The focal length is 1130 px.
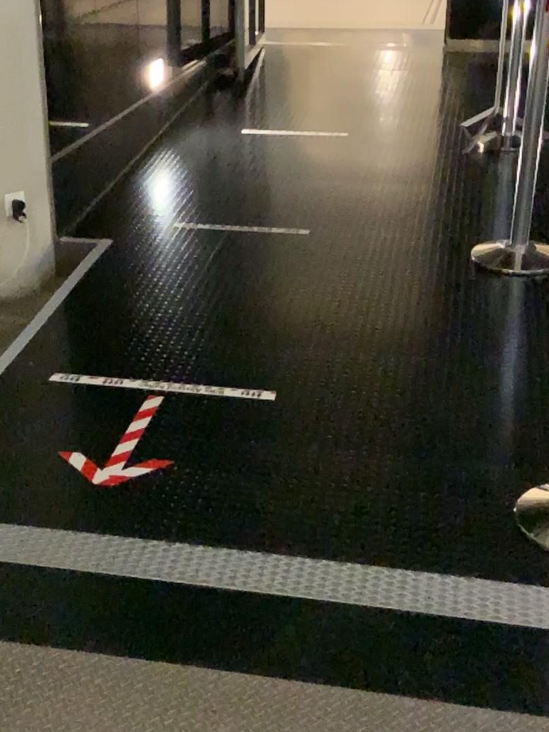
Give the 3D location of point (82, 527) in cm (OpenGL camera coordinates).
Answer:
(-48, -41, -282)

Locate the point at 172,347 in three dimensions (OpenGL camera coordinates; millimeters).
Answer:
(-346, 65, -3843)

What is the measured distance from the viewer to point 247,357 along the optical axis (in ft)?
12.4

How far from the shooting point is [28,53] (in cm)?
428

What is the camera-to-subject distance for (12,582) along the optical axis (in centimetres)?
264

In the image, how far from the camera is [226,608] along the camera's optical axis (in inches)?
101

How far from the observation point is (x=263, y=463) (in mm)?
3104

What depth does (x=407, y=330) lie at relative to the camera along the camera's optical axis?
399 centimetres

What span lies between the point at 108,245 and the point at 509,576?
262 cm

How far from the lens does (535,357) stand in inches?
145

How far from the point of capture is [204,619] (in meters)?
2.53

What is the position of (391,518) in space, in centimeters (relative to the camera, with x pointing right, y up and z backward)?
(29, -38, -288)

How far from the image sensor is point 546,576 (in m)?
2.66
